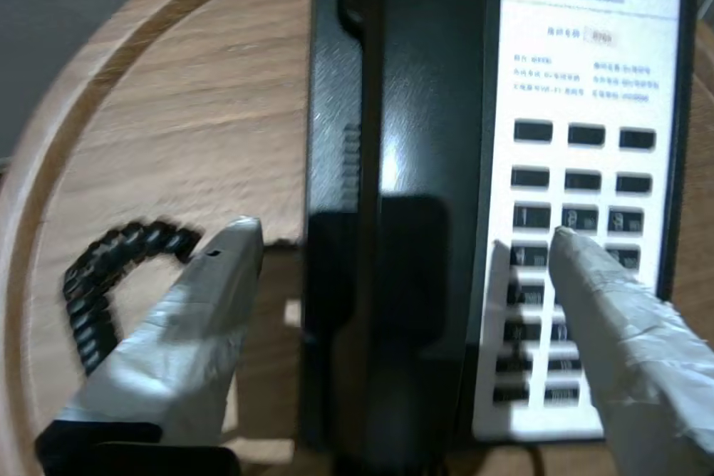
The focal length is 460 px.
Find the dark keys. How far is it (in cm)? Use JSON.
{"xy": [576, 182], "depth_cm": 18.4}
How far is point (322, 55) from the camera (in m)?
0.177
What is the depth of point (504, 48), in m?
0.176
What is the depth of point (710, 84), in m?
0.238
